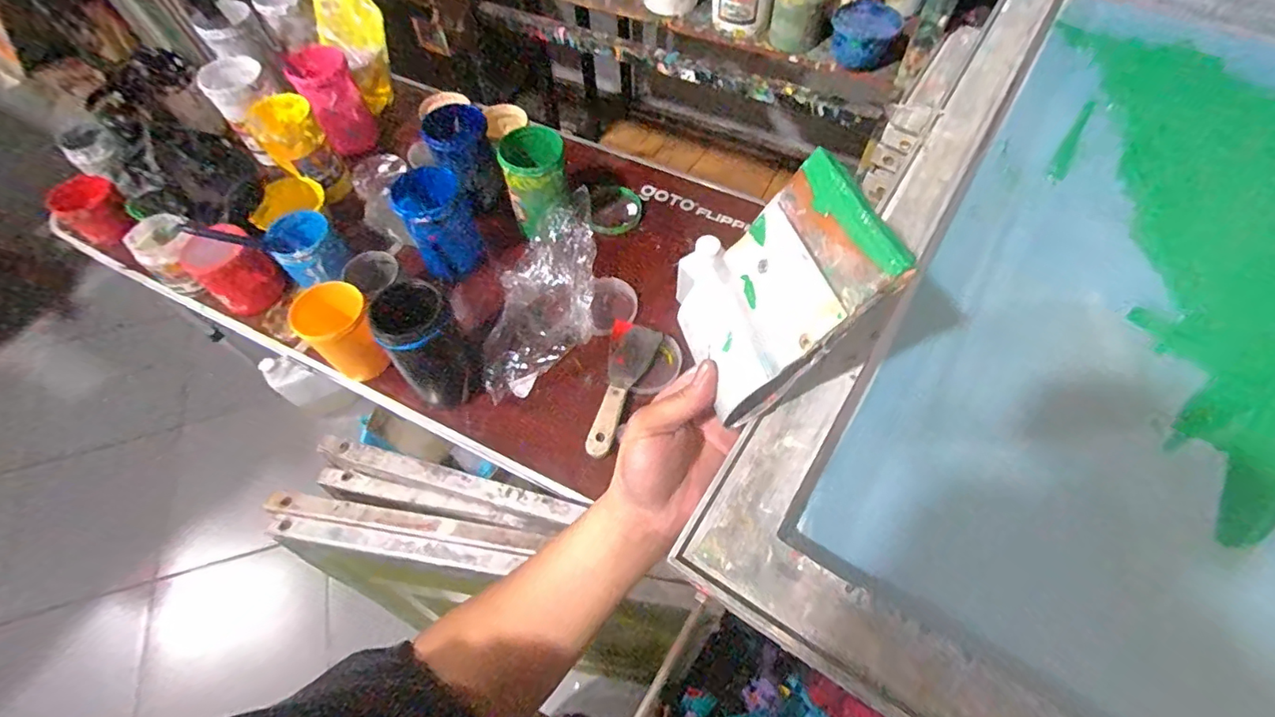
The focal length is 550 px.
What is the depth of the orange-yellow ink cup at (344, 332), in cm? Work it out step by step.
Edge pixels: (303, 290), (384, 371)
True size: about 14.9 cm
Size in the image = sqrt((384 - 303)^2 + (371 - 290)^2) = 115 px
Depth = focal length * true size / size in the image = 550 * 14.9 / 115 = 71.3 cm
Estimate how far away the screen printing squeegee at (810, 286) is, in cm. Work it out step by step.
Edge pixels: (693, 357), (876, 213)
True size: about 12.2 cm
Size in the image = sqrt((876 - 693)^2 + (357 - 213)^2) = 233 px
Depth = focal length * true size / size in the image = 550 * 12.2 / 233 = 28.8 cm
